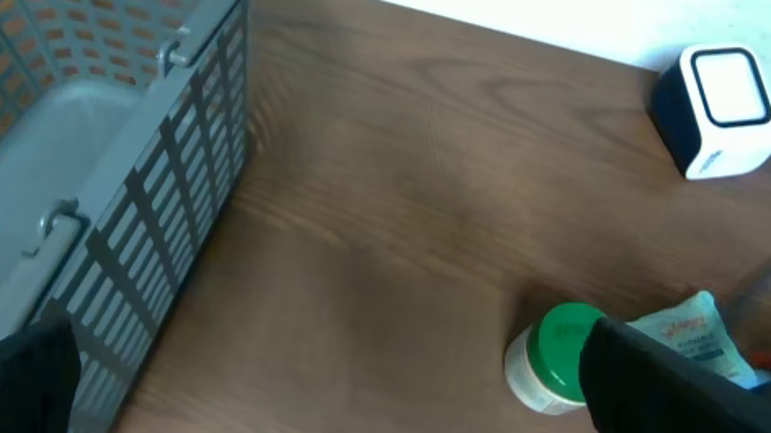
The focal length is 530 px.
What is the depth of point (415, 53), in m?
0.643
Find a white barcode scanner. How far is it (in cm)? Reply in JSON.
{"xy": [711, 108], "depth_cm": 52.1}
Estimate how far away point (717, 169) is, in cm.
54.3
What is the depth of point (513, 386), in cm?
42.8
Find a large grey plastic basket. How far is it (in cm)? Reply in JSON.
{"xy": [25, 36], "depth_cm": 48.6}
